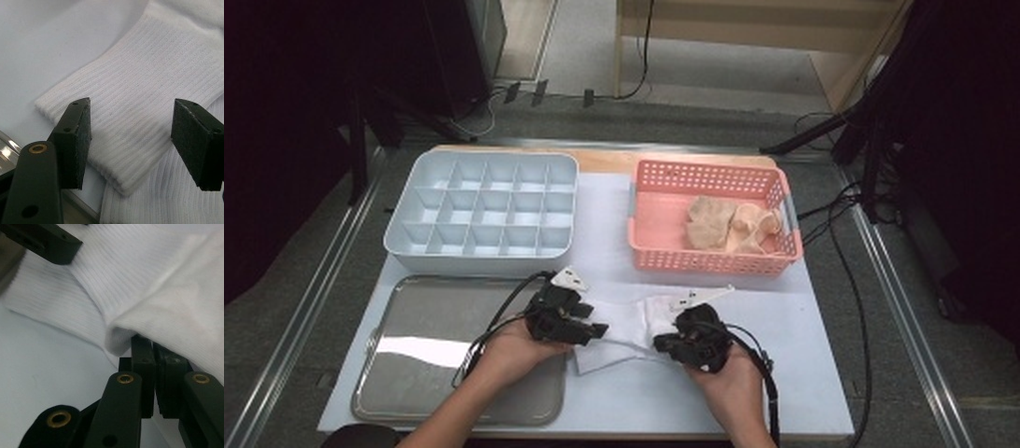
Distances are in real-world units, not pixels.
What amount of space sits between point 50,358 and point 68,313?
0.115ft

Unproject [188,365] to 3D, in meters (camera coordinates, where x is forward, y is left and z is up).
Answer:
(0.079, -0.031, -0.012)

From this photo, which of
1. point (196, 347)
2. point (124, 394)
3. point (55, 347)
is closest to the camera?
point (124, 394)

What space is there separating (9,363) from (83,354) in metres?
0.061

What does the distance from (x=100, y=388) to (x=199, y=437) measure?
0.241 feet

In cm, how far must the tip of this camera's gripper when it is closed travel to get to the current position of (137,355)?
3.1

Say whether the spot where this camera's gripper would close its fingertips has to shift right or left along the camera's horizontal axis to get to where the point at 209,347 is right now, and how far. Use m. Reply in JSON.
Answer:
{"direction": "right", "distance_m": 0.022}

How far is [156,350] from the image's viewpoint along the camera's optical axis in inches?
3.48

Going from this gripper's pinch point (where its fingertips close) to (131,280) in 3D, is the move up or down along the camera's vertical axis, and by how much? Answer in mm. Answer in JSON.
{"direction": "up", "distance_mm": 41}

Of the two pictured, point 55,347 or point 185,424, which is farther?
point 55,347

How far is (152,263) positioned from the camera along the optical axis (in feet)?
0.408

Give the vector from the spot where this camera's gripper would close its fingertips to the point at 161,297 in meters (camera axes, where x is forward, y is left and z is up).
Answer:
(-0.009, -0.004, 0.026)

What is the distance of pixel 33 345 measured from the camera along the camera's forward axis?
157mm

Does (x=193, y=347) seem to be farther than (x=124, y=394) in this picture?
Yes

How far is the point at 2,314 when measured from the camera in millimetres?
177

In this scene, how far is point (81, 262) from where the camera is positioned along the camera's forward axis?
15.3cm

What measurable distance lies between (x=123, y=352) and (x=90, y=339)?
3.9 cm

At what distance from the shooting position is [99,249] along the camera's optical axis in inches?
5.87

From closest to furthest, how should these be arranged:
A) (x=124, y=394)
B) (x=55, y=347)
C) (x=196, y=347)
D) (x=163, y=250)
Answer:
1. (x=124, y=394)
2. (x=196, y=347)
3. (x=163, y=250)
4. (x=55, y=347)

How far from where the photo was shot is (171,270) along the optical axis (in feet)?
0.378

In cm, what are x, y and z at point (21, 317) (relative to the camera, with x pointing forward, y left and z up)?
(16.9, 7.1, 1.4)

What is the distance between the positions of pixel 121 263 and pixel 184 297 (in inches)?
2.20

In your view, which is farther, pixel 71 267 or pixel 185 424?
pixel 71 267

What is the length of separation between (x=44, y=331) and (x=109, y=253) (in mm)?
74

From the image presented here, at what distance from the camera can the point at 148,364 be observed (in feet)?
0.247

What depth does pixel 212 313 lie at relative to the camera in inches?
3.54

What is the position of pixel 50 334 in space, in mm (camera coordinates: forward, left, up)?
(154, 45, 1)
